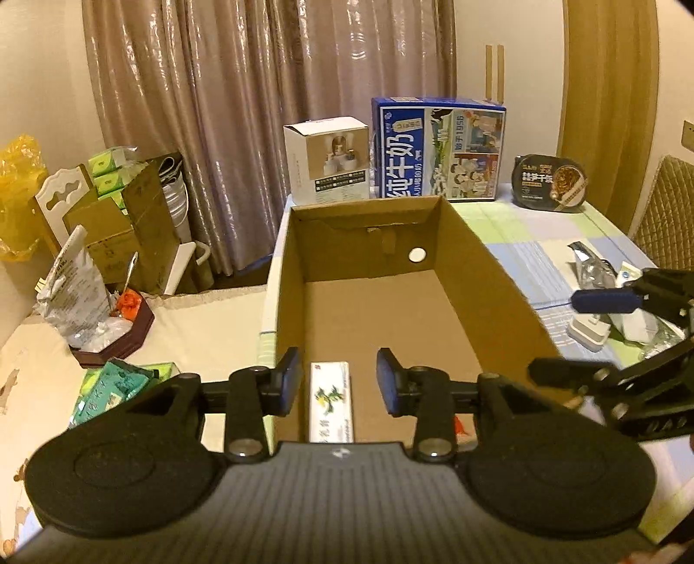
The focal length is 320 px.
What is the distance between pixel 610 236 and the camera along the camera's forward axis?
1.804ft

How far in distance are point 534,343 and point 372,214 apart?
0.904 feet

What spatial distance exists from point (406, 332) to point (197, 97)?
1464mm

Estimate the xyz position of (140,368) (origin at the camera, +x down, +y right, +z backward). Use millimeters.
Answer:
(187, -406, -547)

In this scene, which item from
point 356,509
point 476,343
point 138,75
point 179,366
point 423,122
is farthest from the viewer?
point 138,75

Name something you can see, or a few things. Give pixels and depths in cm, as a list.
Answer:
- small white carton [326, 164]: 59.2 cm
- white medicine carton [330, 401]: 30.7 cm
- brown carton [126, 225]: 86.2 cm
- blue milk carton [438, 154]: 62.5 cm
- dark ready-meal tray [550, 182]: 62.1 cm
- crumpled bag [73, 290]: 71.6 cm

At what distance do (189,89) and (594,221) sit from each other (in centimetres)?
165.6

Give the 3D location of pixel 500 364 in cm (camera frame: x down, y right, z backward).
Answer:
(9.3, 16.5, -30.0)

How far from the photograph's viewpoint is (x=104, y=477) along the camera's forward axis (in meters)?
0.040

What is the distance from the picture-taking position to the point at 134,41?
1.034 metres

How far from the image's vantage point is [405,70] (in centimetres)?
128.0

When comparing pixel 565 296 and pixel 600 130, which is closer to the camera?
pixel 565 296

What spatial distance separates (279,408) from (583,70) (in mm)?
1032

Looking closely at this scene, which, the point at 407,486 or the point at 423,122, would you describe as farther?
the point at 423,122

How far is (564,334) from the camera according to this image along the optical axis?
0.376 meters

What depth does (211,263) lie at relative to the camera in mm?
1713

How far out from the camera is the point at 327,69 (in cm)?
125.6

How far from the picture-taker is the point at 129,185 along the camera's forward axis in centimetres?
87.0
